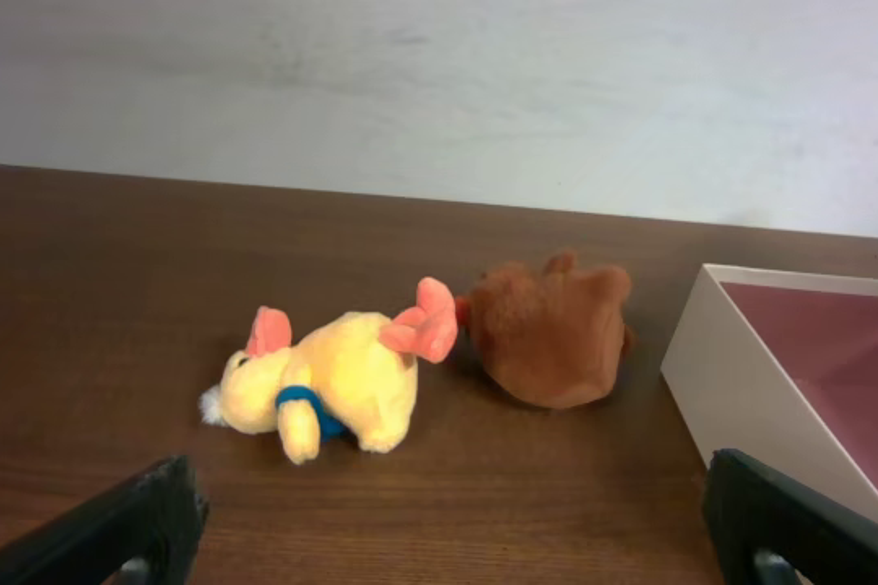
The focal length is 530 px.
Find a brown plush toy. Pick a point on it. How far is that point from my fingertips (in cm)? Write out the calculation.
Where the fingertips would meet: pixel (454, 481), depth ≈ 9.5 cm
Brown plush toy: pixel (542, 317), depth ≈ 32.8 cm
Ahead = object depth - fingertip depth = 32.8 - 9.5 = 23.3 cm
Right of the fingertips ≈ 5.2 cm
Down from the fingertips ≈ -1.9 cm
Straight-line distance = √(ahead² + right² + down²) = √(23.3² + 5.2² + (-1.9)²) = 23.9 cm
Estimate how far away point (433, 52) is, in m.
0.551
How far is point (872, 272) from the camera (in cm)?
57.9
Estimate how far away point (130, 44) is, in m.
0.541
